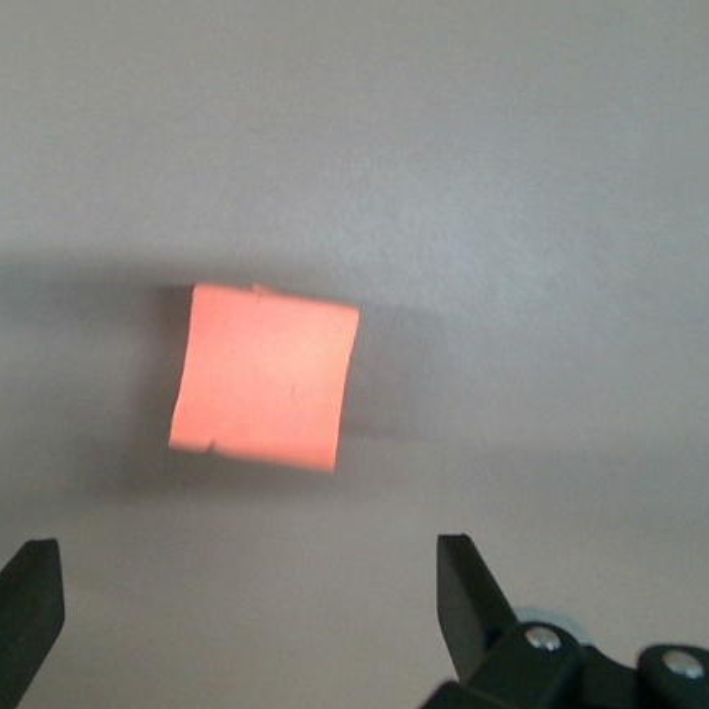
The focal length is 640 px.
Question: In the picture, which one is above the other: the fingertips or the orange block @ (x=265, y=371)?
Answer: The orange block @ (x=265, y=371).

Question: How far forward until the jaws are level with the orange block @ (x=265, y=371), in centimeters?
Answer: 9.0 centimeters.

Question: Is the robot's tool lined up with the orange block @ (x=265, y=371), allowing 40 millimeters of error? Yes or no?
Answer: Yes.

